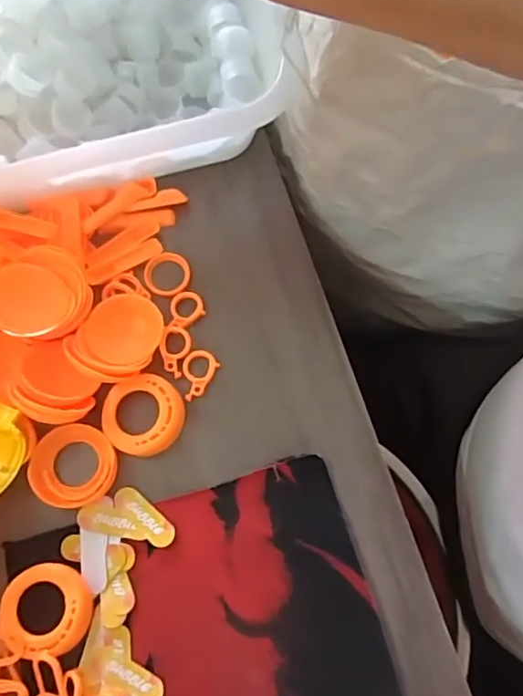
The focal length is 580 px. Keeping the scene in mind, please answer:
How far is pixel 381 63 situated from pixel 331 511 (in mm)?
282

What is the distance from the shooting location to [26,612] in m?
0.37

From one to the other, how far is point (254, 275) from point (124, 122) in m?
0.16

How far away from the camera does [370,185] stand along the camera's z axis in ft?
1.39

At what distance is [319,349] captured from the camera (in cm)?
42.7

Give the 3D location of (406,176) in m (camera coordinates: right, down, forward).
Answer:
(0.102, -0.120, 0.408)

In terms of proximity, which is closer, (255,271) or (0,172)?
(0,172)

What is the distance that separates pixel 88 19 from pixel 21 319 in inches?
10.45

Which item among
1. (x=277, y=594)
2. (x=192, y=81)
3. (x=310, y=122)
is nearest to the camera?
(x=277, y=594)

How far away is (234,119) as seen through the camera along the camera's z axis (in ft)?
1.29

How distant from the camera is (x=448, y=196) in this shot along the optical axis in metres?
0.43

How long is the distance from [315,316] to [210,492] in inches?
5.86

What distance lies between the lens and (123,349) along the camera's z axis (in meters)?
0.41

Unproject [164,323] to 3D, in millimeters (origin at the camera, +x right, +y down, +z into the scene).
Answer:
(-72, -18, 431)

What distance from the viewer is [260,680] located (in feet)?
1.19

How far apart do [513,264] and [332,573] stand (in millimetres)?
290

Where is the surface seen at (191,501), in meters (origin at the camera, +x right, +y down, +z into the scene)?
(-0.048, 0.105, 0.395)

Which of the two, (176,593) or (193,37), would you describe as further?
(193,37)

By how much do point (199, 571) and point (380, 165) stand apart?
303 mm

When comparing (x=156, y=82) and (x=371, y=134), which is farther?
(x=156, y=82)

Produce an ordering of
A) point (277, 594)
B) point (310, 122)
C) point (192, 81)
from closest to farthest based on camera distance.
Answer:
point (277, 594) < point (310, 122) < point (192, 81)

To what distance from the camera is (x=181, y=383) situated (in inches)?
16.59

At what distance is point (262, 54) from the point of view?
0.45 m
